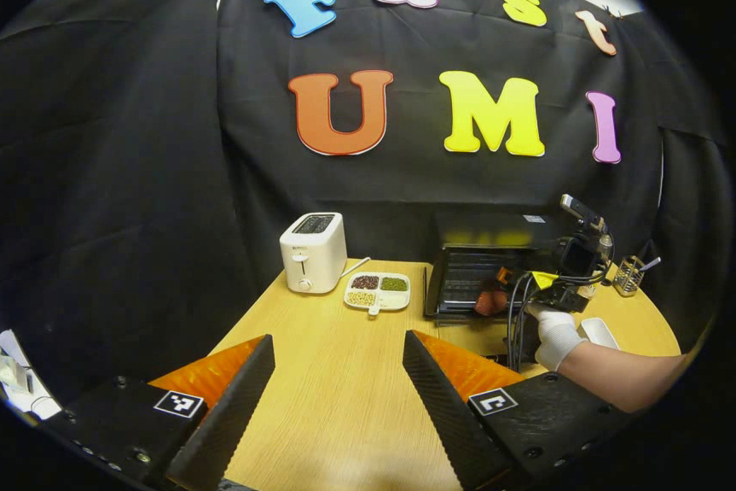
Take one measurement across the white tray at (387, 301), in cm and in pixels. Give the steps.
Physical size ≈ 15.0 cm
Edges: (344, 294), (409, 294)
Size in pixels = 409 − 344 = 65 px
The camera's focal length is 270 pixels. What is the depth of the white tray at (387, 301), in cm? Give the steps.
Distance = focal length × physical size ÷ size in pixels = 270 × 15.0 ÷ 65 = 62.3 cm
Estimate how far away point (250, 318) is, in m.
0.543
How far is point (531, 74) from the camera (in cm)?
57.2
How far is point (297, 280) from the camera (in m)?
0.627
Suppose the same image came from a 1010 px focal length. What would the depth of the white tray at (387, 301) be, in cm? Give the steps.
Distance = focal length × physical size ÷ size in pixels = 1010 × 15.0 ÷ 65 = 233.1 cm
